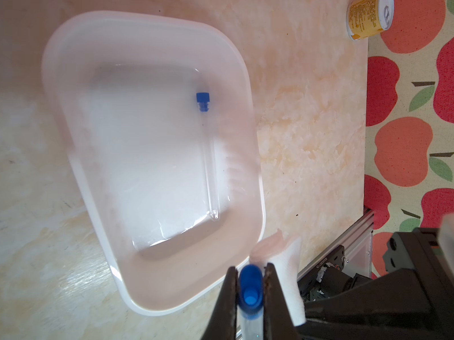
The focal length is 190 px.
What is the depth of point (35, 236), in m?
0.17
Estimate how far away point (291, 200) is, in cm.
37.9
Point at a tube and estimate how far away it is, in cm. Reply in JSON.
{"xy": [251, 294], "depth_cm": 8.3}
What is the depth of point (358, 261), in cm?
61.7
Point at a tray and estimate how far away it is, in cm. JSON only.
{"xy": [159, 297], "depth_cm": 18.9}
